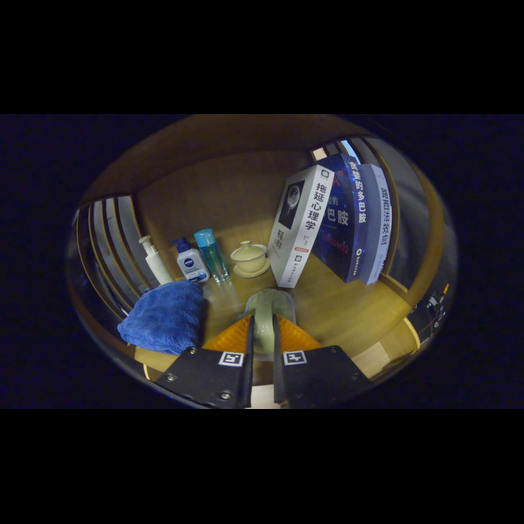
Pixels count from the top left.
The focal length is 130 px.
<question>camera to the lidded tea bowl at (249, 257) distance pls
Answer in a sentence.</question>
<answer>Judging by eye, the lidded tea bowl at (249, 257) is 266 millimetres from the camera.</answer>
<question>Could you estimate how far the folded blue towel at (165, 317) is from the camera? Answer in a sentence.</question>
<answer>The range from the camera to the folded blue towel at (165, 317) is 144 millimetres.</answer>
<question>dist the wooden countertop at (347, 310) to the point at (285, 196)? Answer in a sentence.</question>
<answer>The distance of the wooden countertop at (347, 310) from the point at (285, 196) is about 297 millimetres.</answer>
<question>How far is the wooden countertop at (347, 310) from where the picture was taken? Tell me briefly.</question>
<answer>The wooden countertop at (347, 310) sits 170 millimetres from the camera.</answer>
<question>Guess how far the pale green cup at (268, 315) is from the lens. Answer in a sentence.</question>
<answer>The depth of the pale green cup at (268, 315) is 135 millimetres.</answer>
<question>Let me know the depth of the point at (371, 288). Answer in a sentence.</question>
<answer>The distance from the camera to the point at (371, 288) is 191 millimetres.</answer>
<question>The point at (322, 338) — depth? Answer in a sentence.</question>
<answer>The point at (322, 338) appears at a camera distance of 142 millimetres.</answer>
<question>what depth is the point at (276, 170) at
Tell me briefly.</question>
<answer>The scene depth at the point at (276, 170) is 266 millimetres.</answer>
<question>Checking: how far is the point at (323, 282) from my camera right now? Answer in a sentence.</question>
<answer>The range from the camera to the point at (323, 282) is 242 millimetres.</answer>
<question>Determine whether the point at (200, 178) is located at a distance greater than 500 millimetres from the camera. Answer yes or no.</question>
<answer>No</answer>
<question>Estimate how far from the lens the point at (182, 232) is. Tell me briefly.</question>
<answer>The scene depth at the point at (182, 232) is 307 millimetres.</answer>
